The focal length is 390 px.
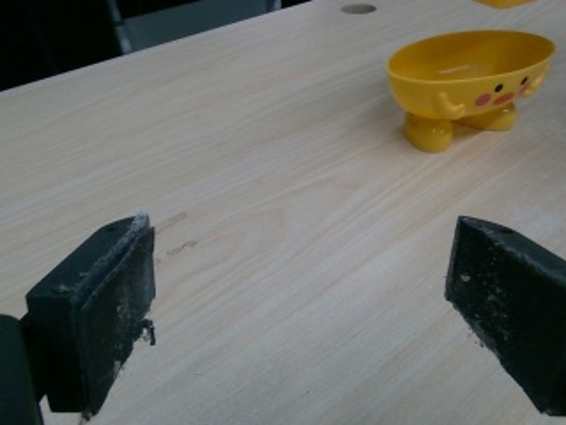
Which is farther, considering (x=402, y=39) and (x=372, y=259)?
(x=402, y=39)

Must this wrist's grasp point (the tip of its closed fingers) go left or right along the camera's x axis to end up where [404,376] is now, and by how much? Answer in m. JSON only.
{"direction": "right", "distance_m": 0.050}

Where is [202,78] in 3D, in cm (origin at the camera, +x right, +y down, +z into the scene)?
(-8.6, -14.2, 40.4)

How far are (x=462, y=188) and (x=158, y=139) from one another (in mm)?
240

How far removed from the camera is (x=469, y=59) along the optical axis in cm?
31.5

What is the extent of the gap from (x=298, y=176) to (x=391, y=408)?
0.534ft

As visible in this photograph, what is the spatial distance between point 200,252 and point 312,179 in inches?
3.77

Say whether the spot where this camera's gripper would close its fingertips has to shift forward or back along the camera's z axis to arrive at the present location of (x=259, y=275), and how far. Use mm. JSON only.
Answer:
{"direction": "forward", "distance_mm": 104}

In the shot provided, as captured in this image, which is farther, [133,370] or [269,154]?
[269,154]

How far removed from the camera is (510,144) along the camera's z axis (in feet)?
0.966

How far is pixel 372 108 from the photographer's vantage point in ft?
1.121

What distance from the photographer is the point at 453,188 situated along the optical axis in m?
0.263

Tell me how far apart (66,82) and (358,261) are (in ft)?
1.267

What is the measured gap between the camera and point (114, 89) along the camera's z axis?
15.71 inches

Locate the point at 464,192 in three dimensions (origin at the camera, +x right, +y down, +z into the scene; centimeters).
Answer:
(12.0, -1.4, 25.9)

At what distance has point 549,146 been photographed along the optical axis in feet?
0.954

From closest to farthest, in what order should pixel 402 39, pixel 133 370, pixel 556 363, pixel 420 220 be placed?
pixel 556 363 < pixel 133 370 < pixel 420 220 < pixel 402 39

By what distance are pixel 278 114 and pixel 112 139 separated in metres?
0.147

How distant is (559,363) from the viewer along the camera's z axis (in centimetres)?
7.0

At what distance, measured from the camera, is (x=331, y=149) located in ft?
0.985

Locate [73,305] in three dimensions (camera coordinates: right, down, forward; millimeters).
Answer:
(-34, 15, 61)

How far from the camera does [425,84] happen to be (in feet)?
0.807

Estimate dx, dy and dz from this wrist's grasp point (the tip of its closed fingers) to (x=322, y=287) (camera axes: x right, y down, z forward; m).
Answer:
(0.017, 0.033, 0.096)

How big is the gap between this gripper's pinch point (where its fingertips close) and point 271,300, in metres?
0.101

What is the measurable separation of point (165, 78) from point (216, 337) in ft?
1.031

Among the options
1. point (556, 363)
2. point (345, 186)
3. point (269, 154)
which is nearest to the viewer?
point (556, 363)
